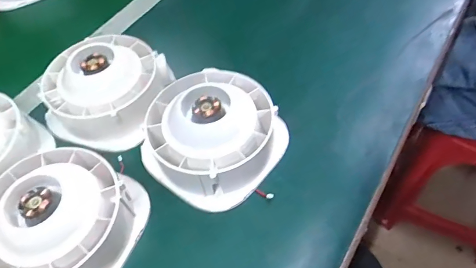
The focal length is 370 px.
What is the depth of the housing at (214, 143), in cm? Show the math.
Edge pixels: (255, 80), (169, 190)
Actual size ≈ 14.2 cm
Size in the image = √((255 − 169)² + (190 − 80)²) = 140 px
Distance from the camera = focal length × actual size / size in the image = 370 × 14.2 / 140 = 37.5 cm
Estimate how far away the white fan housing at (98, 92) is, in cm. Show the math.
Edge pixels: (40, 80), (174, 80)
Actual size ≈ 15.5 cm
Size in the image = 174 − 40 = 134 px
Distance from the camera = focal length × actual size / size in the image = 370 × 15.5 / 134 = 42.8 cm
